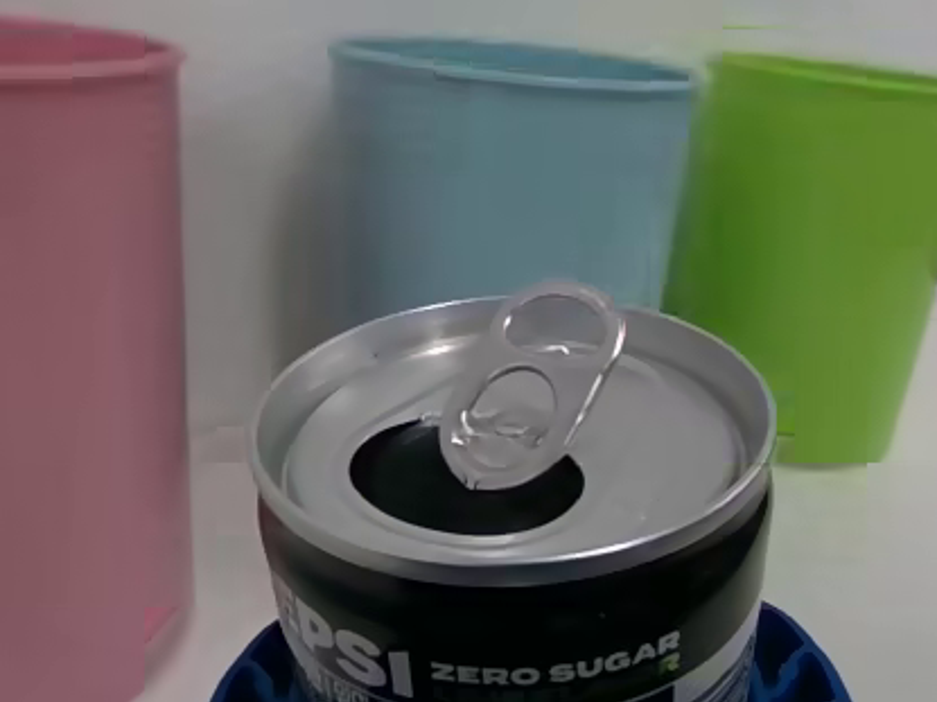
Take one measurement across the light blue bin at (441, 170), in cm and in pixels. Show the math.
Real span ≈ 14.0 cm
Edges: (341, 181), (682, 165)
Span in pixels = √((682 − 341)² + (181 − 165)²) = 341 px
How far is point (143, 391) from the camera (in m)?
0.290
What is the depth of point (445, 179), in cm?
33.1
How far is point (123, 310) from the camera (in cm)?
27.1
